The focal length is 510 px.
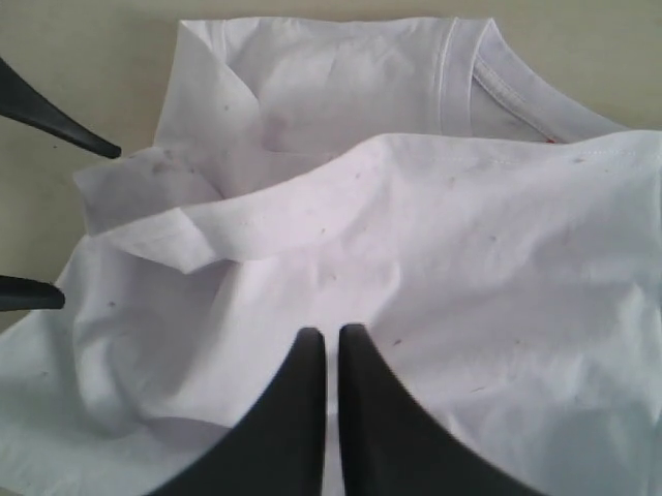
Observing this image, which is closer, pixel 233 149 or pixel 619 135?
pixel 619 135

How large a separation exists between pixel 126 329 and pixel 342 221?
137 millimetres

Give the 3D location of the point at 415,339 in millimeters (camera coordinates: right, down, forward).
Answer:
(45, 58, 264)

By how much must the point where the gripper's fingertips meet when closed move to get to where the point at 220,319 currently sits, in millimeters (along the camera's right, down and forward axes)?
(-52, 10, 119)

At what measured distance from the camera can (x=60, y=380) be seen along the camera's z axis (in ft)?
0.95

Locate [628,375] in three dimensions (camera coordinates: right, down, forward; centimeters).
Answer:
(12.5, 6.2, 21.5)

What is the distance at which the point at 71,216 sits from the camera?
1.062 ft

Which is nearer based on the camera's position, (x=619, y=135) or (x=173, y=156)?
(x=619, y=135)

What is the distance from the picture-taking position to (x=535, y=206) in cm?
26.3

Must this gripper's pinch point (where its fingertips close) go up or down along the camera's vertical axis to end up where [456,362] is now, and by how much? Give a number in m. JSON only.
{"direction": "down", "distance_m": 0.034}

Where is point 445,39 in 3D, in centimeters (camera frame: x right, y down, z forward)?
(6.6, -10.7, 29.3)

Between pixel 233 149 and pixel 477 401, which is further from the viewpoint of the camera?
pixel 233 149

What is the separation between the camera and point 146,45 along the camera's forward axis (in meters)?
0.34

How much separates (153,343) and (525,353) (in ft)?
0.64

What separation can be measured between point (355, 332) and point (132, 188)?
0.24m

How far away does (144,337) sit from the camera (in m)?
0.28

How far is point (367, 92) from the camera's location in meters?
0.30

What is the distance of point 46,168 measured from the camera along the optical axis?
0.34 m

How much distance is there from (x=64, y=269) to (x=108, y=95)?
0.384 feet

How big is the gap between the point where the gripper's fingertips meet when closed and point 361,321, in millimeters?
150

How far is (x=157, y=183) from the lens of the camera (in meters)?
0.31

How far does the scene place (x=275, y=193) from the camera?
8.77 inches

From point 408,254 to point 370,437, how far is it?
0.672ft

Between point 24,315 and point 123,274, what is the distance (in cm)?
6.9

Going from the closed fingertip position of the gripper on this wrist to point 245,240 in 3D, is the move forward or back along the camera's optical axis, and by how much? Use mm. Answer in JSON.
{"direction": "forward", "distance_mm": 106}
